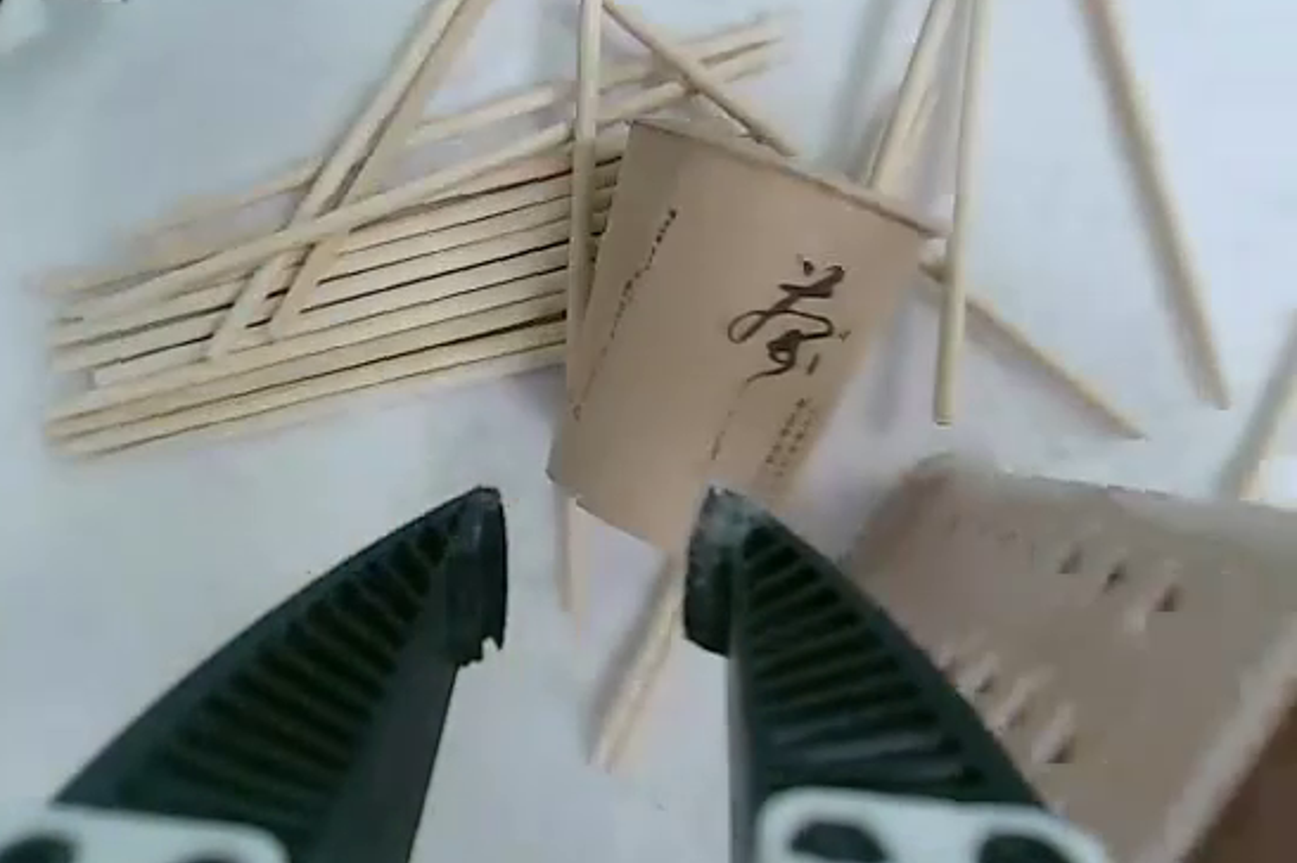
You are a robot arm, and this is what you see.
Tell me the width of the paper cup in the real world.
The paper cup is approximately 0.055m in width.
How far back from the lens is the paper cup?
The photo places the paper cup at a depth of 0.212m.
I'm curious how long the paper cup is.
Based on the photo, the length of the paper cup is estimated at 0.081m.
